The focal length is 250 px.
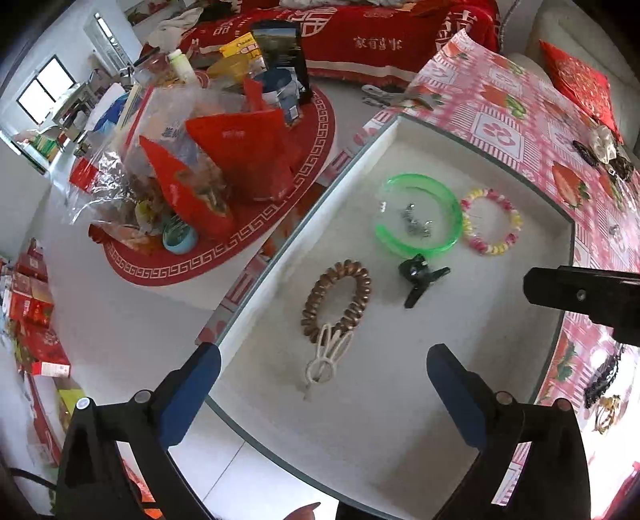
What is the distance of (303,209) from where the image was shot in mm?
195

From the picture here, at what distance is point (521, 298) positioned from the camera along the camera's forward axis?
0.16 m

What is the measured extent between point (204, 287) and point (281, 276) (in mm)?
344

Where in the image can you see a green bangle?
(418, 218)

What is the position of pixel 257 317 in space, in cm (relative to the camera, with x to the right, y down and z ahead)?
(-4.9, 3.3, 17.7)

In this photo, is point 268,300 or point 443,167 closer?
point 268,300

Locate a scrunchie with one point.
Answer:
(603,140)

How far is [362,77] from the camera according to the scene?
3.045ft

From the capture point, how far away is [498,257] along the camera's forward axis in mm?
170

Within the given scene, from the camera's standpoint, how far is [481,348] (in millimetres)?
153

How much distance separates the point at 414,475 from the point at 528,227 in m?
0.24

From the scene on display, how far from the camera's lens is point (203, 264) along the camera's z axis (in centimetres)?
44.1

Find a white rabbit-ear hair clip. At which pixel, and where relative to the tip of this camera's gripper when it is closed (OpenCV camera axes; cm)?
(326, 355), offset (0.3, 1.9, 2.5)

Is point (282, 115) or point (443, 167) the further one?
point (282, 115)

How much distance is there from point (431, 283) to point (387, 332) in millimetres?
50

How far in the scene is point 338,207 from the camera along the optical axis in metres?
0.20

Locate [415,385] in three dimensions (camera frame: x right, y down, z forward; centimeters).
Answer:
(6.5, 7.9, 15.2)

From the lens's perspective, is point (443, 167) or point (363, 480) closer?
point (363, 480)

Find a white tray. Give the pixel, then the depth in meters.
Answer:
(400, 384), 0.154 meters

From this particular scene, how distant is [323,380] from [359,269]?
80 millimetres

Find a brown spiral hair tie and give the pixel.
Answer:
(336, 296)

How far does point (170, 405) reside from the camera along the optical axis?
2.41 inches
